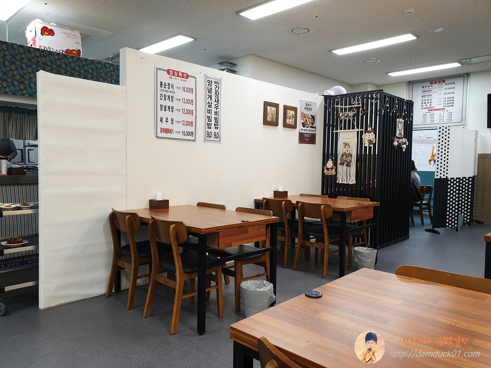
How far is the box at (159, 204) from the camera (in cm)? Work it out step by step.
Edges: (148, 204), (169, 204)
Real size ≈ 19.0 cm
Apparent size = 169 - 148 = 21 px
Focal length ≈ 370 px
Distance from the camera = focal length × real size / apparent size = 370 × 19.0 / 21 = 334.8 cm
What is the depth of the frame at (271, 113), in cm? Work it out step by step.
Edges: (271, 102), (270, 125)
Real size ≈ 30.1 cm
Apparent size = √((271 - 270)² + (125 - 102)²) = 23 px
Distance from the camera = focal length × real size / apparent size = 370 × 30.1 / 23 = 484.2 cm
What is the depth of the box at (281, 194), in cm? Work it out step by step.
Edges: (273, 194), (287, 194)
Real size ≈ 18.6 cm
Apparent size = 287 - 273 = 14 px
Distance from the camera = focal length × real size / apparent size = 370 × 18.6 / 14 = 491.6 cm
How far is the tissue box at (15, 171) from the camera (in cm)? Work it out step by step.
Edges: (7, 171), (24, 171)
Real size ≈ 17.0 cm
Apparent size = 24 - 7 = 17 px
Distance from the camera = focal length × real size / apparent size = 370 × 17.0 / 17 = 370.0 cm
